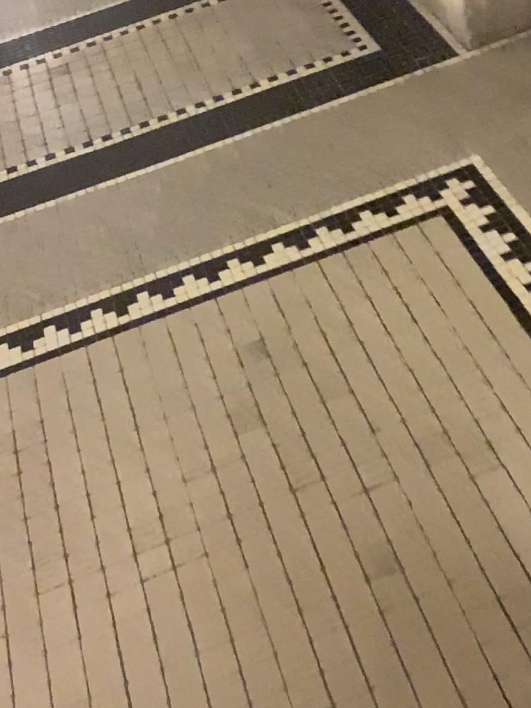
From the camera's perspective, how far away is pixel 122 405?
167 cm

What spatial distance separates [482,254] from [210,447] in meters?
0.52

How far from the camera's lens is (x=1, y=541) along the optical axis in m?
1.55

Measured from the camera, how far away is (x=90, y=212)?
6.73 feet

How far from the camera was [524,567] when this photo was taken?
133 cm

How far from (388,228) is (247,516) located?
0.58 m

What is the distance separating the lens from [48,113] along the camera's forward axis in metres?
2.35

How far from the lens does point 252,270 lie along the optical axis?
182 centimetres

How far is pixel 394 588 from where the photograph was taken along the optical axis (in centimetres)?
135

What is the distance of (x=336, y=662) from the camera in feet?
4.27

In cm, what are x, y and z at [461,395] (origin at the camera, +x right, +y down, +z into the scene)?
(27, 6, 154)

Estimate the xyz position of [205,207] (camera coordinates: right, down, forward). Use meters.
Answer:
(-0.11, -0.26, 1.98)

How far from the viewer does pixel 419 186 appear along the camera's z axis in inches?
73.7

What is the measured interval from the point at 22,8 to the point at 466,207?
4.85 ft

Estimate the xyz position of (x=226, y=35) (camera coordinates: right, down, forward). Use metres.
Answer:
(-0.09, -0.71, 2.42)
